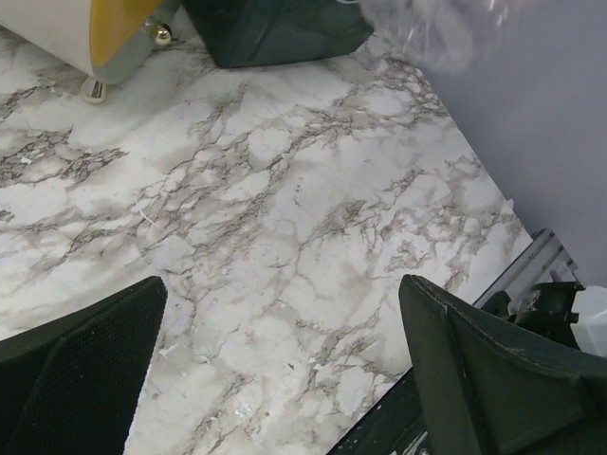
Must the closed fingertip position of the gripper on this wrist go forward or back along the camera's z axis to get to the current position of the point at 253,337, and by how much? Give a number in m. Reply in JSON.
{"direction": "forward", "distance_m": 0.278}

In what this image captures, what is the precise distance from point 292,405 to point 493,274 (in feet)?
1.30

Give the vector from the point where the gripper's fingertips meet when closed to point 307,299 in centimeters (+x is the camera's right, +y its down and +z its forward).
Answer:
(1.3, 6.2, 32.4)

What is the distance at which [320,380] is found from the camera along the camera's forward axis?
443 millimetres

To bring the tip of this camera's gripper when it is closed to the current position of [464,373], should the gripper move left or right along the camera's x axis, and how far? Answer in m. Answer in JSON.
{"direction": "right", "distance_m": 0.045}

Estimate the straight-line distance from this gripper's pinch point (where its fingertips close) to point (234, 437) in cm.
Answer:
29.9

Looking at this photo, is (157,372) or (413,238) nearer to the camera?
(157,372)

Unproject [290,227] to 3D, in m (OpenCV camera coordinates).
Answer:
(-0.016, 0.001, 0.497)

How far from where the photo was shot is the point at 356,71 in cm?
66.5

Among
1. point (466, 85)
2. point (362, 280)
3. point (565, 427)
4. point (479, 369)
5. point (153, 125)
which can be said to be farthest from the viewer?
point (466, 85)

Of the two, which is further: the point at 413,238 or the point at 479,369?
the point at 413,238

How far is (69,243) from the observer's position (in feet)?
1.24

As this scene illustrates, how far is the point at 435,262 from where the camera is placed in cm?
59.2

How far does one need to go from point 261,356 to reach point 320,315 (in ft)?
0.28

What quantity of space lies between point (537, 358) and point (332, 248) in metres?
0.44

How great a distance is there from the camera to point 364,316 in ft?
1.64

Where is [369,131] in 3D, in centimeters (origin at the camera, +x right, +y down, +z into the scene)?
(10.0, -14.6, 62.8)

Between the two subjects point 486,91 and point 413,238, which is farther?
point 486,91

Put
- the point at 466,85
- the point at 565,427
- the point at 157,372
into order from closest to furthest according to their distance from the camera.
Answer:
the point at 565,427 < the point at 157,372 < the point at 466,85

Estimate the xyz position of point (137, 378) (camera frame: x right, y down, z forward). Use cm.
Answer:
(-5.1, 4.6, 12.4)

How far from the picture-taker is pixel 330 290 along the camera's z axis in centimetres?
49.1

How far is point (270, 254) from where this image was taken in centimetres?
47.2

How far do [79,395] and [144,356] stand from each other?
40mm

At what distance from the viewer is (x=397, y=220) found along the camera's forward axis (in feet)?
1.93

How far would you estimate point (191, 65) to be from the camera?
1.690ft

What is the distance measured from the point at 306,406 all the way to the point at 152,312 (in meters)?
0.34

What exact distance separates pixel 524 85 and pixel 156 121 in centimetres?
58.5
